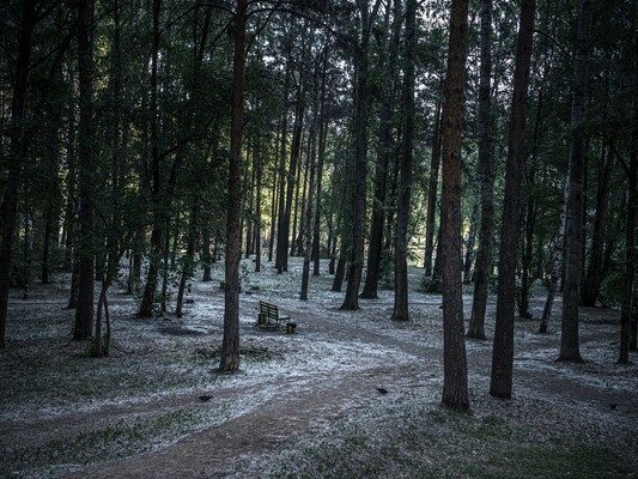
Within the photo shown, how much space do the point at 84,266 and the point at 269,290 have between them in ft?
52.2

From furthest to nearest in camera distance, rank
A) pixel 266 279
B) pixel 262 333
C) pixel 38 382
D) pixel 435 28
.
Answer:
1. pixel 266 279
2. pixel 435 28
3. pixel 262 333
4. pixel 38 382

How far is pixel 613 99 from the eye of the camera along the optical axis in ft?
40.8

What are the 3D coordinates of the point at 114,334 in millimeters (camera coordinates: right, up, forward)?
(-7279, -3383, 15643)

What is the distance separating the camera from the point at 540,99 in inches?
787

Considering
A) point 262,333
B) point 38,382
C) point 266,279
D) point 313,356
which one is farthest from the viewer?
point 266,279

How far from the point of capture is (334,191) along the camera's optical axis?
42120 mm

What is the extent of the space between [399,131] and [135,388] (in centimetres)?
2323

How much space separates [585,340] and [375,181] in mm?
14767

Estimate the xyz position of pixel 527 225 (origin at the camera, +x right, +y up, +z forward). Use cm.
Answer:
(1021, 68, 2187)

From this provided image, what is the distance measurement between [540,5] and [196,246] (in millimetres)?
17802

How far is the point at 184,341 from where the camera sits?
1503cm

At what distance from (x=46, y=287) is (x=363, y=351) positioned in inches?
878

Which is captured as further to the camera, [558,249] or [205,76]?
[558,249]

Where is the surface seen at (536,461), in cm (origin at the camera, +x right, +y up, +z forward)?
(336, -342, 688)

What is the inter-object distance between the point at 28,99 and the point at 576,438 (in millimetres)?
17708

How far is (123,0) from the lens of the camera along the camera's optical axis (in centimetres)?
2058

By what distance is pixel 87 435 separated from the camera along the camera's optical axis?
745 cm

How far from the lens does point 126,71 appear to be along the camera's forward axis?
16.9 m

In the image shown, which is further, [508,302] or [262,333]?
[262,333]

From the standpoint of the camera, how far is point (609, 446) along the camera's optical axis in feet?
25.2

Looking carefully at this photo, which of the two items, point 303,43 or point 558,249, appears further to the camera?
point 303,43

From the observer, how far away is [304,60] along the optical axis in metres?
28.4
